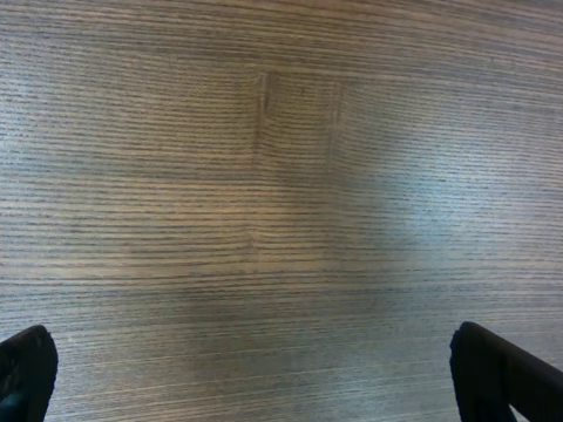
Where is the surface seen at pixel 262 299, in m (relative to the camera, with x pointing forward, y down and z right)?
(0.187, 0.043, -0.010)

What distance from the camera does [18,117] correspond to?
0.464ft

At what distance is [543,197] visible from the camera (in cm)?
23.3

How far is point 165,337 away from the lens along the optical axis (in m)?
0.174

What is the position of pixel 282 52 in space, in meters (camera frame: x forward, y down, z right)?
(0.171, -0.071, 0.000)

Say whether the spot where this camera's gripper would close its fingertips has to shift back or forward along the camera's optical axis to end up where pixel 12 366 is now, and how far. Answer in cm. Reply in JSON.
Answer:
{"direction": "back", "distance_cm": 2.4}

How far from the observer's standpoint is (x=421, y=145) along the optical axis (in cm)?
20.1

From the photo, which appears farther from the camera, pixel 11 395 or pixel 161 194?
pixel 161 194

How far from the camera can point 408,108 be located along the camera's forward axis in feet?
0.641

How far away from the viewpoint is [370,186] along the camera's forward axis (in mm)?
196

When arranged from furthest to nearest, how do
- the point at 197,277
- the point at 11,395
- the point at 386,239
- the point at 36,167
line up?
the point at 386,239 > the point at 197,277 > the point at 36,167 > the point at 11,395

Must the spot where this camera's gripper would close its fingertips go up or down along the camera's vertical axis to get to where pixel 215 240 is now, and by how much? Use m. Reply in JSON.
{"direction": "up", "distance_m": 0.020}

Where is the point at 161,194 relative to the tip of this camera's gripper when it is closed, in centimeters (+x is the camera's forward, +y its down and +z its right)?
(6.9, -4.1, -4.5)

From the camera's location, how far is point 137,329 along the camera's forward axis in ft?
0.557

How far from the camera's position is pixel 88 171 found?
0.153 metres

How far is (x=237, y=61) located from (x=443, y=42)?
0.349 feet

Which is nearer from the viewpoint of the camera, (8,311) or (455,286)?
(8,311)

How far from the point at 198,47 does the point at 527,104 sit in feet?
0.591

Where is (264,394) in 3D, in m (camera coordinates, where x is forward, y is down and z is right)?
(0.196, 0.095, -0.009)

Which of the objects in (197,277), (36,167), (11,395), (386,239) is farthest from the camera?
(386,239)

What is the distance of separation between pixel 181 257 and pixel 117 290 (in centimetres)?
3.1

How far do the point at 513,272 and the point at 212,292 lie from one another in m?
0.180

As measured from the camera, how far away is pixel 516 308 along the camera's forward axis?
0.793ft

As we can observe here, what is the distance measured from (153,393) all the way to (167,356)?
0.019 m

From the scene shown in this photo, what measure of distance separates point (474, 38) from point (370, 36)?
2.35 inches

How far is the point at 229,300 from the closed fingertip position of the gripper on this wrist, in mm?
89

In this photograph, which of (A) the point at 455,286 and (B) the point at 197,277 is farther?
(A) the point at 455,286
